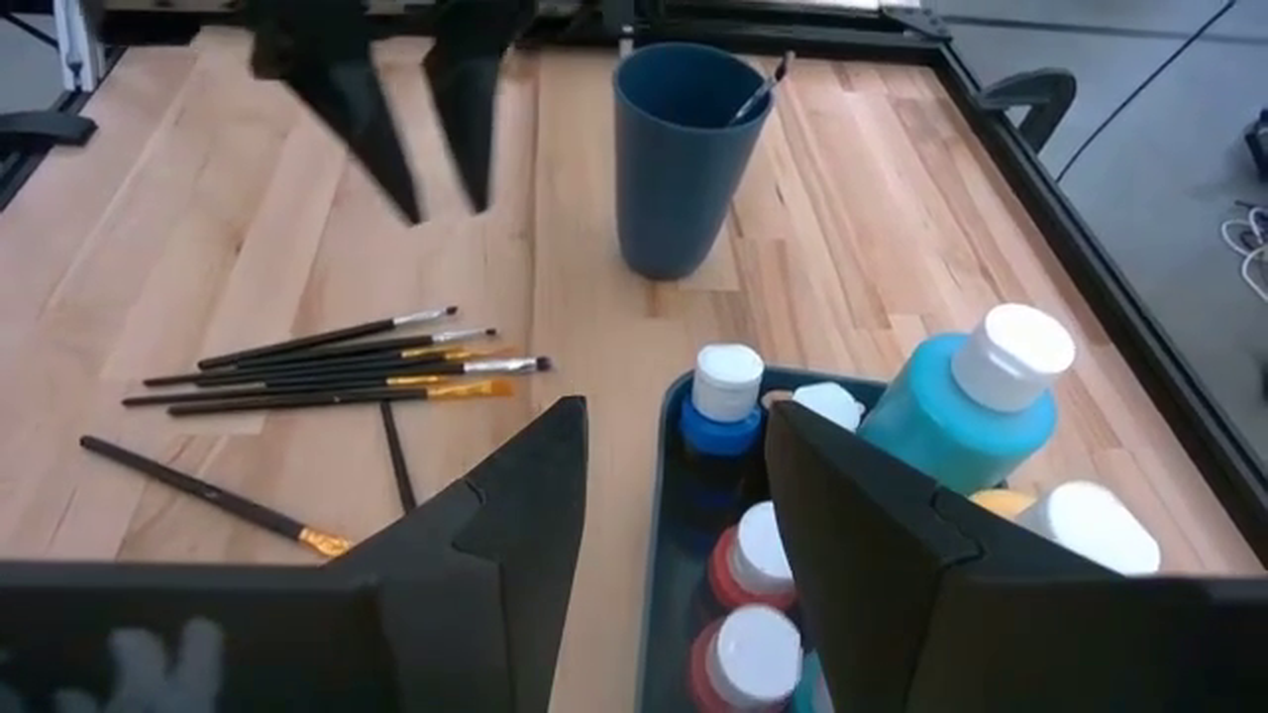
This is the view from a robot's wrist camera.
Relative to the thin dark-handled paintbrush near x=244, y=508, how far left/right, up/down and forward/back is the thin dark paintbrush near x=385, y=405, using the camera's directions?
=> Right 5.1 centimetres, up 4.6 centimetres and forward 4.4 centimetres
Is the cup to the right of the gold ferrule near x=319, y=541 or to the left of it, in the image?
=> Right
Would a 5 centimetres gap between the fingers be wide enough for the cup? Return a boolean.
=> False
